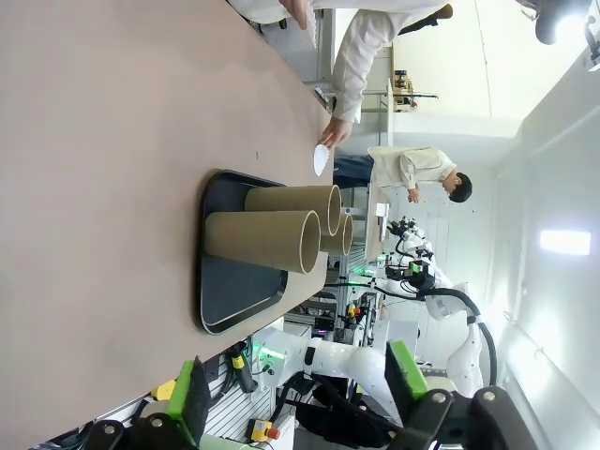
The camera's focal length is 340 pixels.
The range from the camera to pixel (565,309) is 233.7 centimetres.
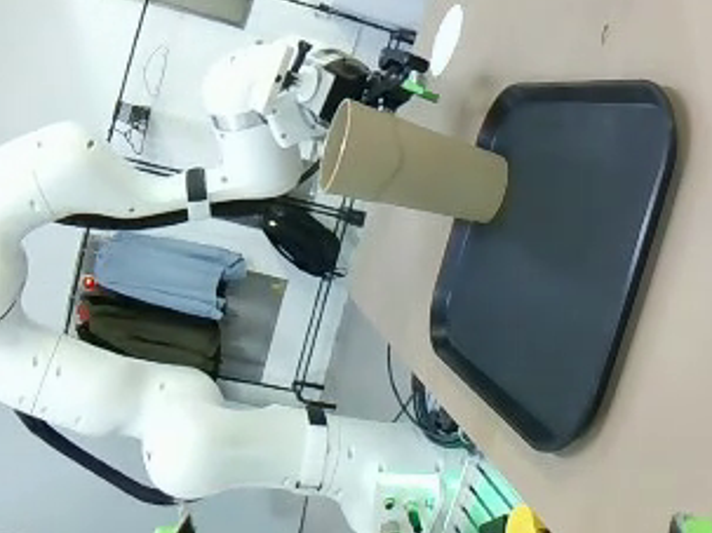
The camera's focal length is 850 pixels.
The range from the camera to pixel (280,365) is 463.6 centimetres.
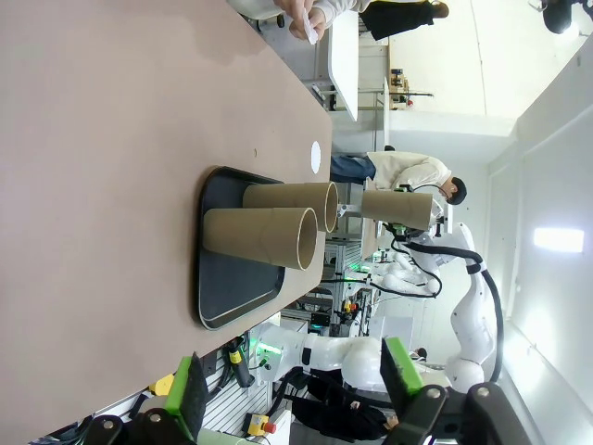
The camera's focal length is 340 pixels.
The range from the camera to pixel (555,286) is 246.7 centimetres.
